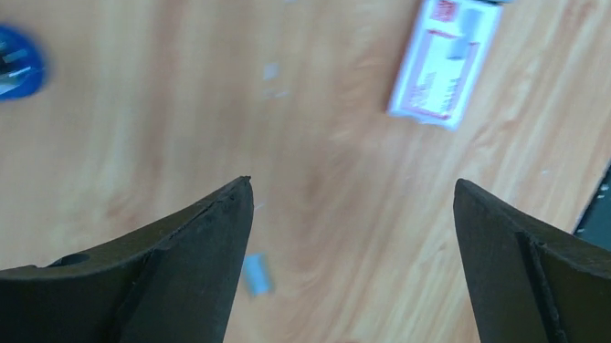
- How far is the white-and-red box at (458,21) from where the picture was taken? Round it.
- 19 cm
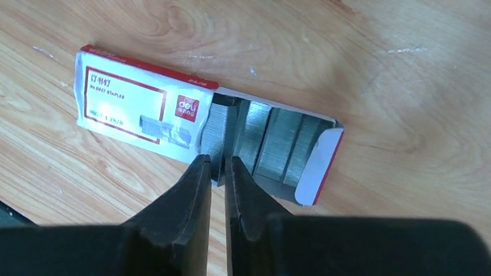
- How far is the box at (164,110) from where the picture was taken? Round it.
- 16 cm
